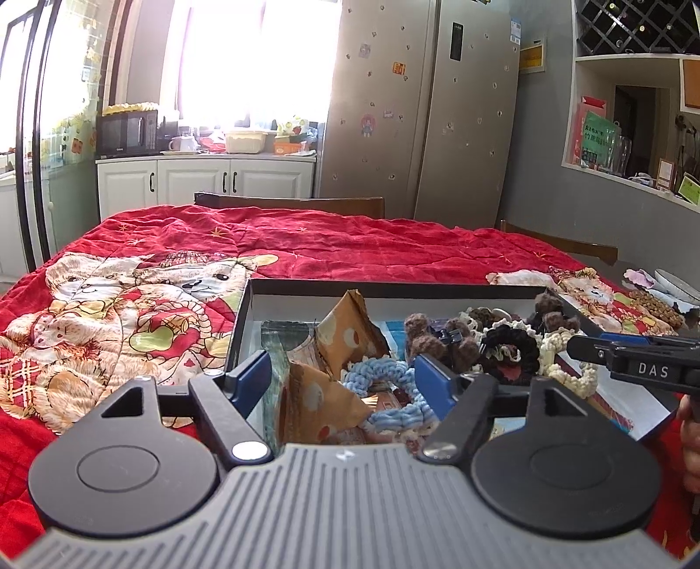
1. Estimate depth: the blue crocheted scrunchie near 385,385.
7.6 in
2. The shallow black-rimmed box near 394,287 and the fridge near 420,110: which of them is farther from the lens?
The fridge
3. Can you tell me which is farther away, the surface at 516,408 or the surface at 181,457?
The surface at 516,408
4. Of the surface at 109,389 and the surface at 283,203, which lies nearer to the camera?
The surface at 109,389
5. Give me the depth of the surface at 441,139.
53.1 in
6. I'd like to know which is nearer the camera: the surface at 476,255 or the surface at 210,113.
The surface at 476,255
